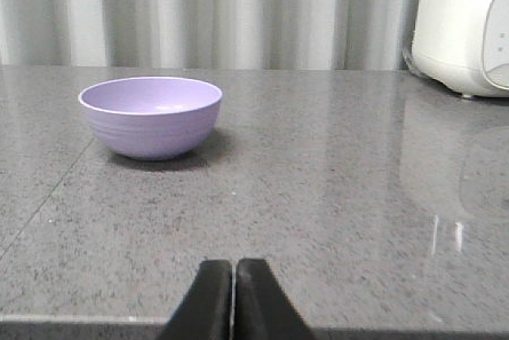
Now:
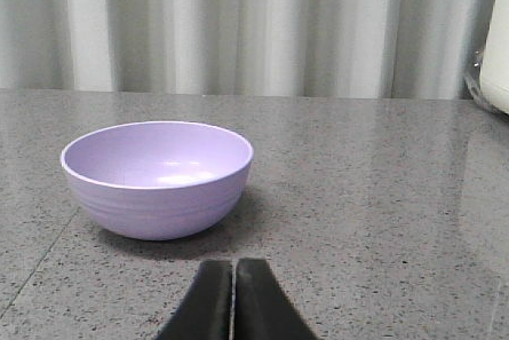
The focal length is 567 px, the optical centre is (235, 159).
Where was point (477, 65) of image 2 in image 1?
[410, 42]
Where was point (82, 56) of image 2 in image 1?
[79, 37]
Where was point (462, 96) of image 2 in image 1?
[400, 68]
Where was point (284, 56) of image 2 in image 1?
[252, 36]
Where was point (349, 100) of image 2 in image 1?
[306, 71]
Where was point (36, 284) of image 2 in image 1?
[65, 184]
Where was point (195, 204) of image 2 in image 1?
[179, 127]
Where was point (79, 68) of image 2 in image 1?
[76, 48]
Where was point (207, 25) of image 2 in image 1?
[186, 10]
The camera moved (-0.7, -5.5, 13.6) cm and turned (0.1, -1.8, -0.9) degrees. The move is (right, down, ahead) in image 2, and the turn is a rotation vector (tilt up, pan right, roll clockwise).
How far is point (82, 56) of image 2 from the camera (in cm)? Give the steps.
Same point in image 1: (79, 37)
Lens distortion: small
With the camera's turn undone = (79, 37) rotated by (-0.1, 1.8, 0.9) degrees = (100, 37)
Parallax in y = 37 - 56 = -19 px
Pixels from centre = 37 - 159 = -122 px
Depth = (focal length · move down - pixels from centre · move ahead) / parallax = (567 · (-5.5) - (-122) · 13.6) / (-19) = (-3118.5 - (-1659.2)) / (-19) = -1459.3 / (-19) = 76.8 cm
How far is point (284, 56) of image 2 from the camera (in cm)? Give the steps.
Same point in image 1: (252, 36)
Lens distortion: small
With the camera's turn undone = (252, 36) rotated by (-0.1, 1.8, 0.9) degrees = (272, 37)
Parallax in y = 37 - 56 = -19 px
Pixels from centre = 37 - 159 = -122 px
Depth = (focal length · move down - pixels from centre · move ahead) / parallax = (567 · (-5.5) - (-122) · 13.6) / (-19) = (-3118.5 - (-1659.2)) / (-19) = -1459.3 / (-19) = 76.8 cm
